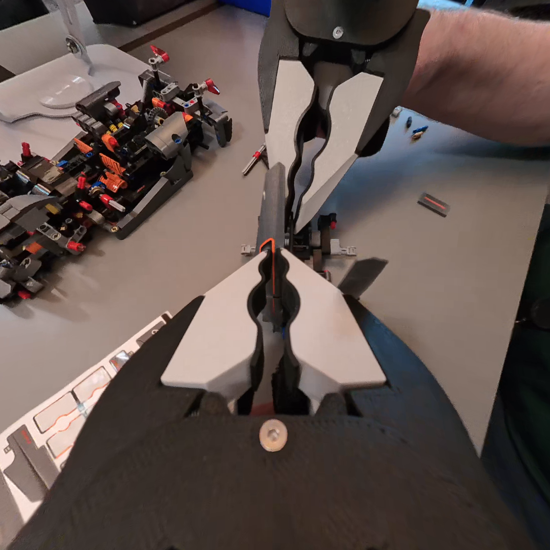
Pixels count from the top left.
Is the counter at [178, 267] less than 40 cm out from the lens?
yes

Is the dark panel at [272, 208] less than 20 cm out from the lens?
yes

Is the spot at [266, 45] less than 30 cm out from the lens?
yes

